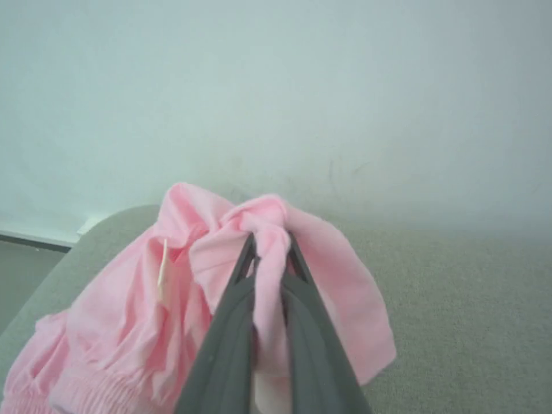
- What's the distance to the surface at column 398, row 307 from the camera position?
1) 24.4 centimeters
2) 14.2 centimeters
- 1
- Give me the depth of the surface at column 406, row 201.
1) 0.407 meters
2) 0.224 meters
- 1
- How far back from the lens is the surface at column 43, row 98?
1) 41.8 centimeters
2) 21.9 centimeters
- 1
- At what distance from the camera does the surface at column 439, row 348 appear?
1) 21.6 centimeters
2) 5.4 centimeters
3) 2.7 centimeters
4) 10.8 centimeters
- 1
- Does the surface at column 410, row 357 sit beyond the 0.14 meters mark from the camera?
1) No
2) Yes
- 2
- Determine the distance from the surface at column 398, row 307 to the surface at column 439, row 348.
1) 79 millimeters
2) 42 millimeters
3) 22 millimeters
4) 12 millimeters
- 2
